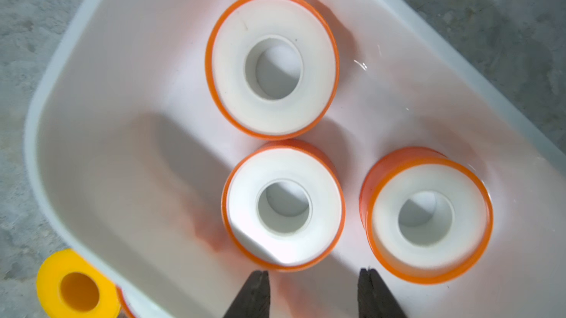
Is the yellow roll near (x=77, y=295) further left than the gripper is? Yep.
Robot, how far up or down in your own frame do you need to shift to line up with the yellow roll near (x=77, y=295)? Down by 3.1 in.
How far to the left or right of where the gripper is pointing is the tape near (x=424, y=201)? Right by 2.8 in.
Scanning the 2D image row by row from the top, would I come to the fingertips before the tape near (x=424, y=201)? Nope.
